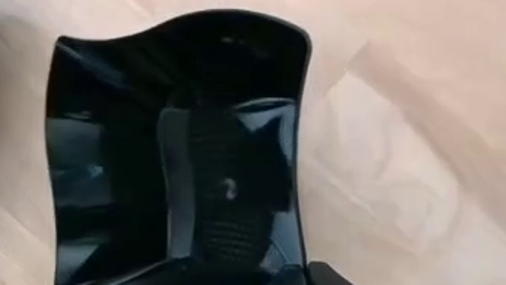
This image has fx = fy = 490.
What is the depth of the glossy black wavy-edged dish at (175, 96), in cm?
14.0
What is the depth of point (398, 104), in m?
0.18
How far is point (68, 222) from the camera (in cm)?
13.7
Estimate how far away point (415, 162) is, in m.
0.18
